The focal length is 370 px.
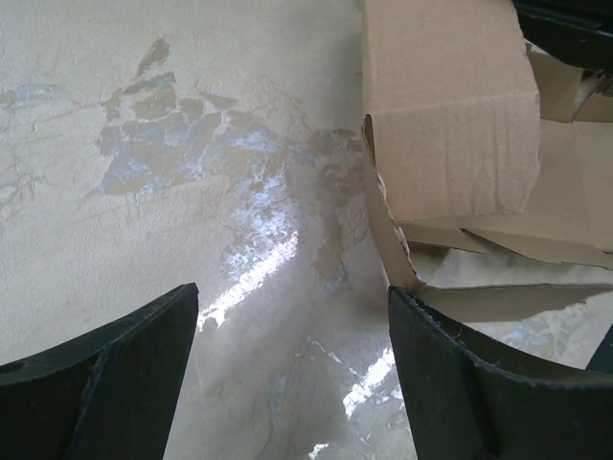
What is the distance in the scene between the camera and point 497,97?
128 millimetres

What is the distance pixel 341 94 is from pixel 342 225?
3.85 inches

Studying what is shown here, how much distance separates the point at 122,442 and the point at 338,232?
0.157 metres

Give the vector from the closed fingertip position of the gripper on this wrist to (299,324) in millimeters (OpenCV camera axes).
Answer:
(1, 25, 54)

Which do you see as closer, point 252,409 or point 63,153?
point 252,409

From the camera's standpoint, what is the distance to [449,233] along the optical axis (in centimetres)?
22.1

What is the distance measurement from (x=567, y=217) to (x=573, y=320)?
2.59 inches

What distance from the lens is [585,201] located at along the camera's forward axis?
24.5 cm

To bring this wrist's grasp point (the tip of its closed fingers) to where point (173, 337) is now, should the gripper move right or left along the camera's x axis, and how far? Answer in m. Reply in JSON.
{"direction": "left", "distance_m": 0.037}

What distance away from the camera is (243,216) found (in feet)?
0.714

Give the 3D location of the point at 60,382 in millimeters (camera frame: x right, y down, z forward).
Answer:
(-45, 27, 66)

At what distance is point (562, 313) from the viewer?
232 mm

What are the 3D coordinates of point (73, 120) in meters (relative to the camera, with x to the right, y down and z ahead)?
(-0.142, -0.067, 0.219)

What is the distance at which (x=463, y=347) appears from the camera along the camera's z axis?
0.283 ft

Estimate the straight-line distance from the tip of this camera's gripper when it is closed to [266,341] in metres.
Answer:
0.060

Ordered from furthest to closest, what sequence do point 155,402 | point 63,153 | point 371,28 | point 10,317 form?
point 63,153 → point 10,317 → point 371,28 → point 155,402

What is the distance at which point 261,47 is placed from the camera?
0.856 feet

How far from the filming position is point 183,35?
0.830ft

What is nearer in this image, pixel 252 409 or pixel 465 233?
pixel 252 409

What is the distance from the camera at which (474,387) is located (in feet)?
0.239

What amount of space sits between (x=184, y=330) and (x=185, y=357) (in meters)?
0.011

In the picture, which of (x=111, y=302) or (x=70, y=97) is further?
(x=70, y=97)

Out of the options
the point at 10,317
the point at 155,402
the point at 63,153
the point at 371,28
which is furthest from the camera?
the point at 63,153

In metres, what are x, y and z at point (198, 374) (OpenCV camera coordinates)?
(-0.057, 0.070, 0.185)

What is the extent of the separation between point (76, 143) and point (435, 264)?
0.224 m

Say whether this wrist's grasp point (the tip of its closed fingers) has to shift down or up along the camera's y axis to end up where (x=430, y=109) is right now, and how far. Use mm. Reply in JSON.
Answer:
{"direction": "up", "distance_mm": 68}

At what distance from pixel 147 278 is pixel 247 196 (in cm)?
7.1
